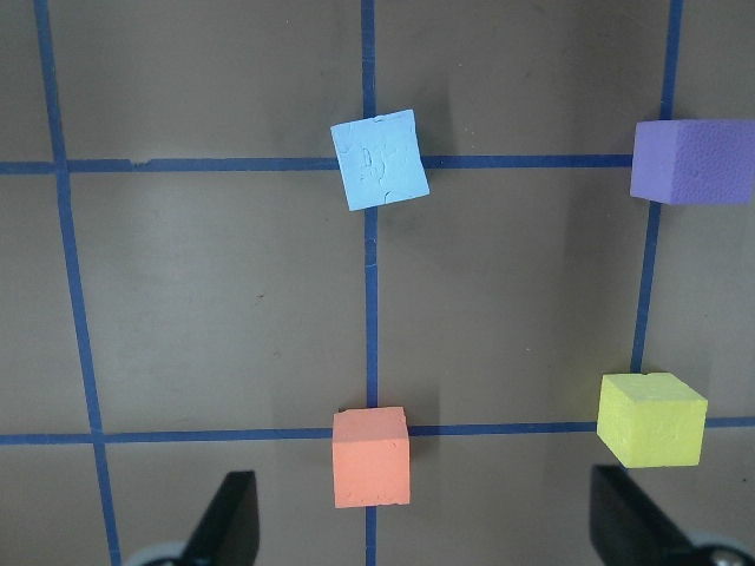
The orange foam cube at pixel (372, 456): nearer than 200 mm to the end effector's fingertips?
a: No b: Yes
Answer: a
fingers to the purple foam cube at pixel (690, 159) how far
a: 606 mm b: 194 mm c: 343 mm
Answer: c
